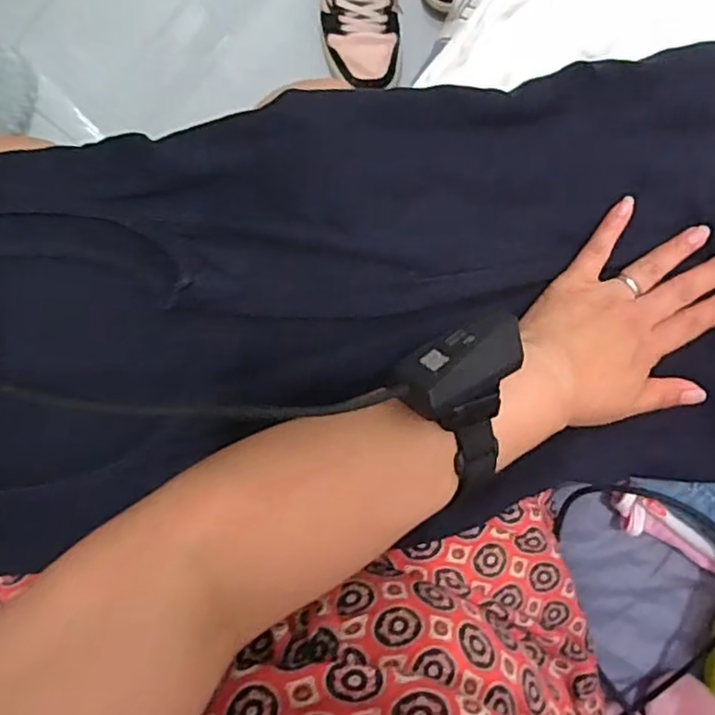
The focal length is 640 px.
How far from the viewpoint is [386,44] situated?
780mm

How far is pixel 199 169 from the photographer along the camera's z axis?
1.169 ft

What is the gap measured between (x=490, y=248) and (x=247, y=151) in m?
0.155

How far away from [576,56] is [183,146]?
0.251m

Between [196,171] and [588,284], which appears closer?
[196,171]

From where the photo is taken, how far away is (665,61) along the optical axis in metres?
0.377

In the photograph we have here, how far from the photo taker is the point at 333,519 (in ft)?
0.953

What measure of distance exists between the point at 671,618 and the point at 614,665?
5.9 centimetres

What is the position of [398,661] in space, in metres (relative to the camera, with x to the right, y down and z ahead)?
(0.024, 0.161, 0.353)

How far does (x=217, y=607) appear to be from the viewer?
26.7 cm

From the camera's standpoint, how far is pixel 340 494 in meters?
0.290

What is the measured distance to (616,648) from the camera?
0.513 m

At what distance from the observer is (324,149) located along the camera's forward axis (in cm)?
35.3

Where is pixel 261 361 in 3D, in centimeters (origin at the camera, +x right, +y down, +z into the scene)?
(-5.2, 0.1, 37.7)

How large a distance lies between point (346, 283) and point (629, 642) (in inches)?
15.17

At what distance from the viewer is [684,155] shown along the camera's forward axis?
39.9cm

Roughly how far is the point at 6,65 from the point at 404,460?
0.775 meters

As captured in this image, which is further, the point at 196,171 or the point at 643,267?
the point at 643,267

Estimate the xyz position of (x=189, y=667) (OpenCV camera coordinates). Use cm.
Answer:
(-5.9, 11.2, 25.0)

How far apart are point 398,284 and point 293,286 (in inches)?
2.38
